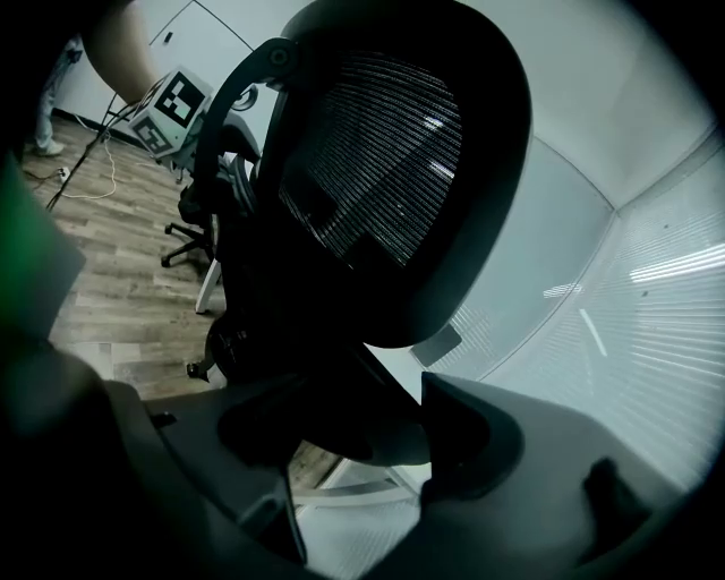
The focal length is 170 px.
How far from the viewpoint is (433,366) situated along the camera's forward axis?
80.5cm

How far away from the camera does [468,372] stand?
73.7cm

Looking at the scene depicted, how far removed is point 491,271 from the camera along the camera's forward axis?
2.475 feet

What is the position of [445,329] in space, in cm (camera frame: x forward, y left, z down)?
(79.3, -40.1, 19.9)

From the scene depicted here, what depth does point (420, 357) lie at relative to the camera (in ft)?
2.692

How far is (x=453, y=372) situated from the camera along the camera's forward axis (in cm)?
76.4

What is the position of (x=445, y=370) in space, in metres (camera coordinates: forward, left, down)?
(0.779, -0.412, 0.418)

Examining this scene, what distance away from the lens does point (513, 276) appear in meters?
0.705

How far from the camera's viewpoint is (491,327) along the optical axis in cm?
72.6

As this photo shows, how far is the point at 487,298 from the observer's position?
748 mm

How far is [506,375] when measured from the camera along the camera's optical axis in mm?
602
